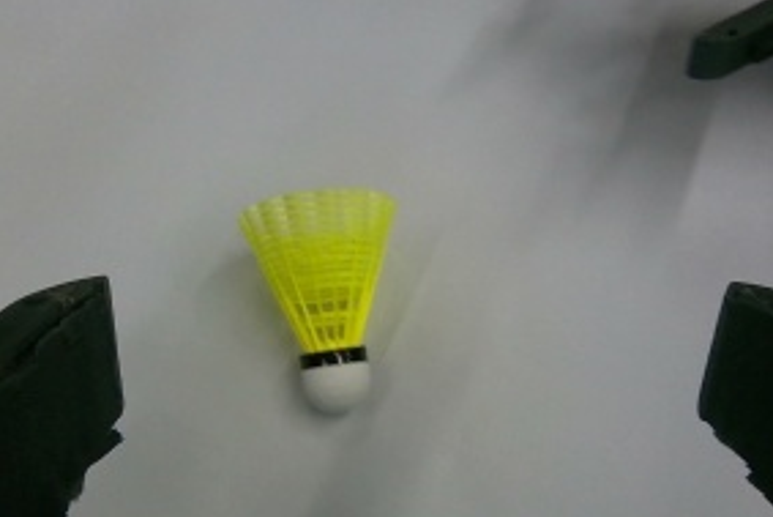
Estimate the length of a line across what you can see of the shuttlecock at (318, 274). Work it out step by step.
Real size: about 8.1 cm
Endpoints: (318, 192), (318, 408)
Apparent size = 408 - 192 = 216 px
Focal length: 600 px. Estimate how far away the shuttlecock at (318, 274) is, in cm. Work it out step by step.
Depth = focal length * real size / apparent size = 600 * 8.1 / 216 = 22.5 cm
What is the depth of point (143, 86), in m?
0.312
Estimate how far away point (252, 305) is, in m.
0.259
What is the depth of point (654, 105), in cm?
31.4
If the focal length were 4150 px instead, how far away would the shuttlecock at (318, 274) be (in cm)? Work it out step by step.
Depth = focal length * real size / apparent size = 4150 * 8.1 / 216 = 155.6 cm
